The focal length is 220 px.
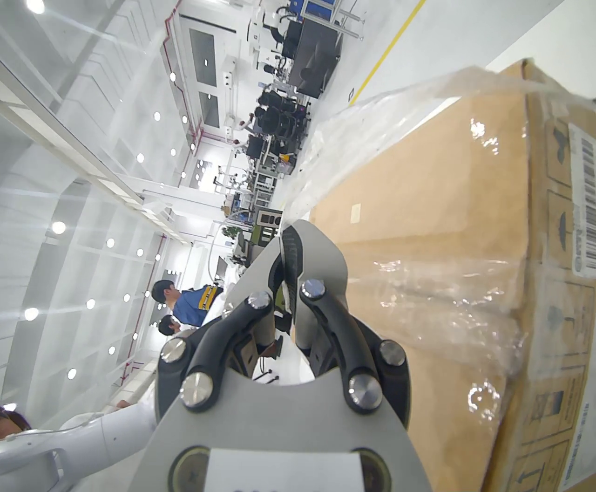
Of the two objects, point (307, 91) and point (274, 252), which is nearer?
point (274, 252)

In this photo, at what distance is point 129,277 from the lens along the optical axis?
18.149ft

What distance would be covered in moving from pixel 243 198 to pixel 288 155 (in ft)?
6.711

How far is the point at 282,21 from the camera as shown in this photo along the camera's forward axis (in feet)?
10.091

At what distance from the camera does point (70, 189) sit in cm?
377.7

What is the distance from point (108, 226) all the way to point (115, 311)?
2.042m

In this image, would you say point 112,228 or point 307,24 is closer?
point 307,24

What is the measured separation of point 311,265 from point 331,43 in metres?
4.192

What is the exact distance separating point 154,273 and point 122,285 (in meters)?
1.063

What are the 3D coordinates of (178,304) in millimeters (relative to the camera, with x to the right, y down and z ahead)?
(-856, 526, 1669)

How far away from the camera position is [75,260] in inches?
156.14

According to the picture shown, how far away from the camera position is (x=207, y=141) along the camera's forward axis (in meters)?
6.721

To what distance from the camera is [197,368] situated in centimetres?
6.1

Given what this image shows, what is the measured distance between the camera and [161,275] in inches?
250.35

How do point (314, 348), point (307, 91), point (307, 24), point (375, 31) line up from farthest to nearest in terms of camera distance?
point (307, 91)
point (307, 24)
point (375, 31)
point (314, 348)

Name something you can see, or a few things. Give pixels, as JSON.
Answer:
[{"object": "tape", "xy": [396, 107]}]

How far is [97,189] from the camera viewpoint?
4.309 metres

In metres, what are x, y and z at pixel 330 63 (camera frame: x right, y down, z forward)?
(0.611, -2.644, 3.287)
